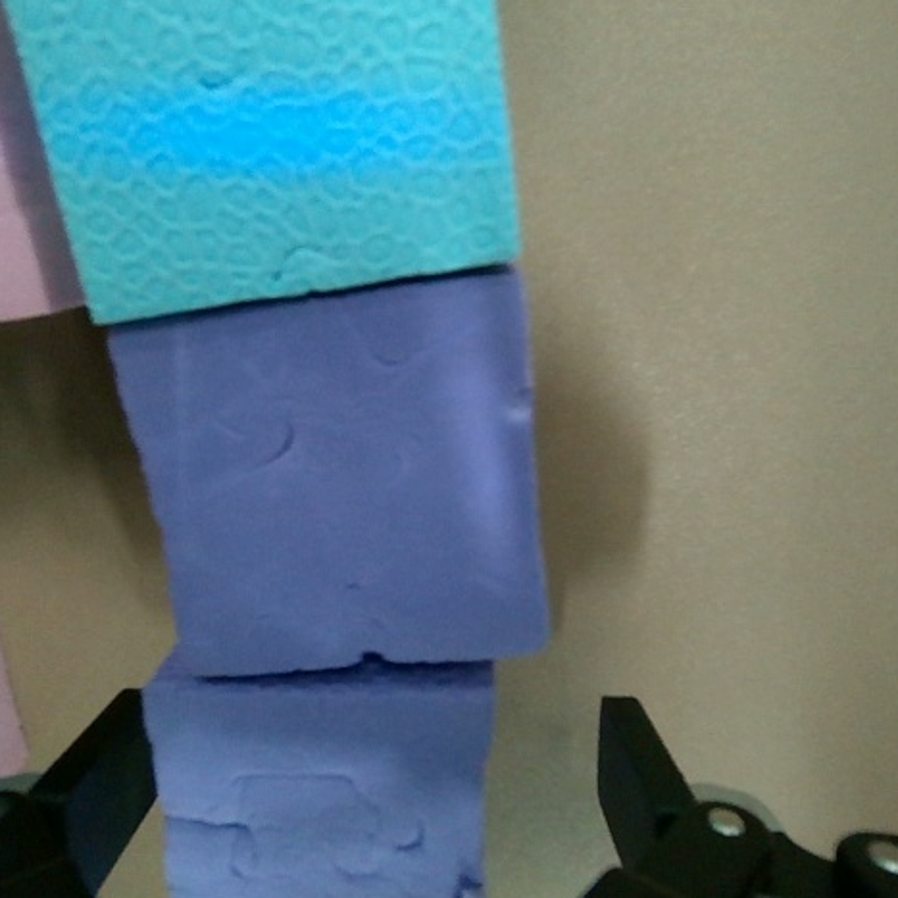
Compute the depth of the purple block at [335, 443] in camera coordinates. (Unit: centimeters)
10.8
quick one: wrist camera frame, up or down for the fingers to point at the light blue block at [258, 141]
up
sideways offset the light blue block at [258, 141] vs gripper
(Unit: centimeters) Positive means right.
-1.1
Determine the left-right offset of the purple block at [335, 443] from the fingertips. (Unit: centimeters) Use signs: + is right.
-0.3
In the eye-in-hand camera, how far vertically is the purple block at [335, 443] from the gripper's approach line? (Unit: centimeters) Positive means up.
+6.8
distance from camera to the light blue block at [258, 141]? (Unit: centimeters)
9.2
